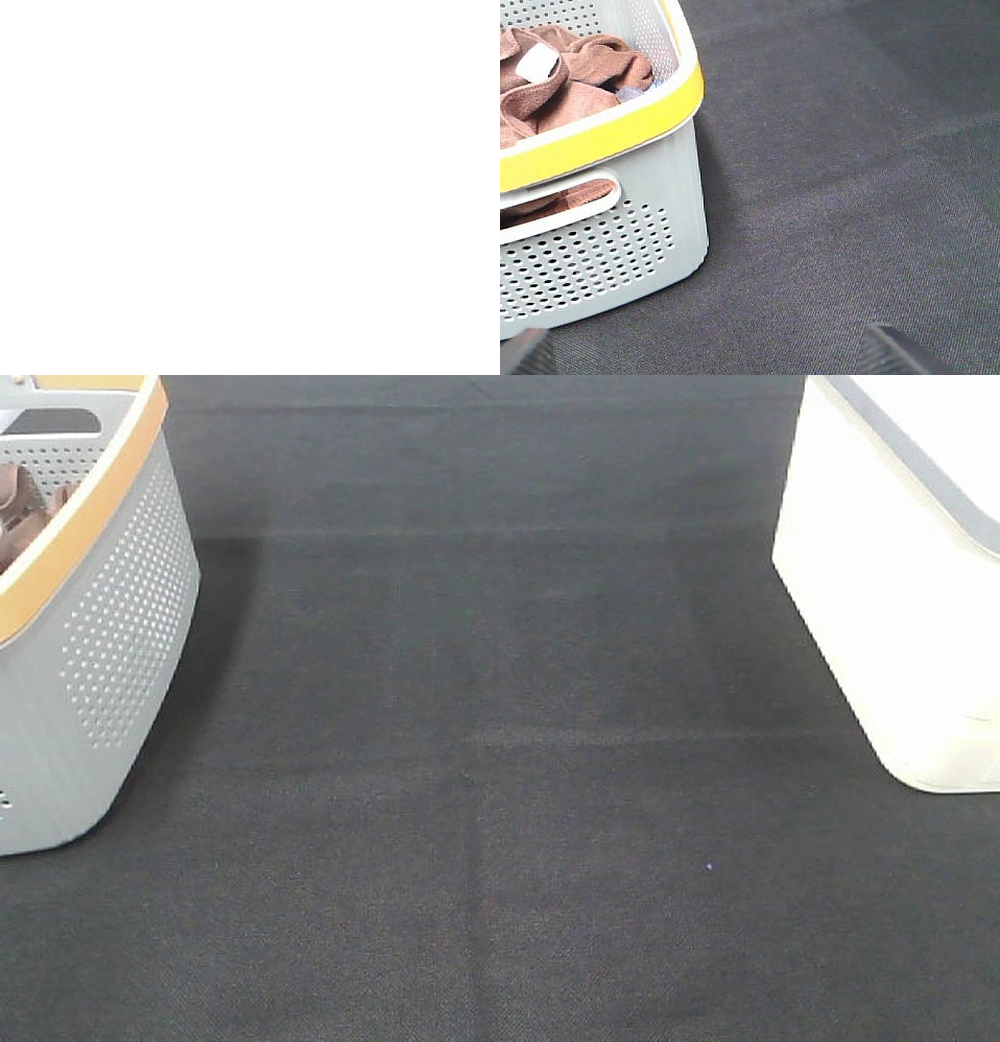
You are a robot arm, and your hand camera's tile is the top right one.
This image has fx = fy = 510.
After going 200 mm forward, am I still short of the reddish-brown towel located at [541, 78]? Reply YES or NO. YES
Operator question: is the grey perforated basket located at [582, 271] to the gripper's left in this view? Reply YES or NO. YES
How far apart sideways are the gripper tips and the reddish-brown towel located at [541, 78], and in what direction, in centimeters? left 13.6 cm
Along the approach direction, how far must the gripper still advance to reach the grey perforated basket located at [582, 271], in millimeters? about 244 mm
